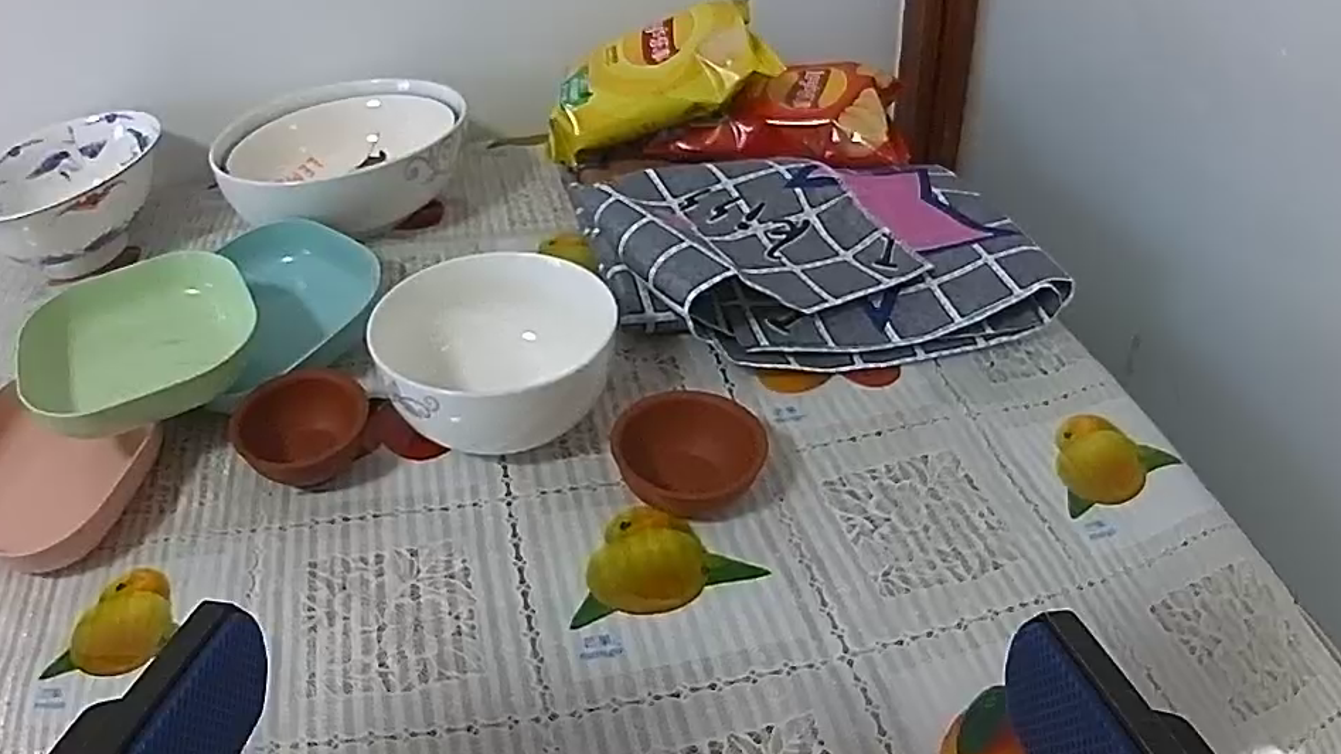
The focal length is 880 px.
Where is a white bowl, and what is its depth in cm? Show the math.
Location: (492, 349)
Edges: (370, 354), (613, 354)
Span in pixels = 613 - 370 = 243 px
Actual span: about 11.7 cm
Depth = focal length * actual span / span in pixels = 880 * 11.7 / 243 = 42.4 cm
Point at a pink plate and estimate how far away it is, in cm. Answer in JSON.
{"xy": [33, 496], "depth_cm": 38.8}
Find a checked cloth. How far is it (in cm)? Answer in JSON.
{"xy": [817, 260], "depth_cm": 51.9}
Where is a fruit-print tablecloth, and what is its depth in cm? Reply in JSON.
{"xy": [594, 675], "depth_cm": 32.8}
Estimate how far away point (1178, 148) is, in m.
0.52
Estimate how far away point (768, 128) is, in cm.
62.3
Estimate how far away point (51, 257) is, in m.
0.53
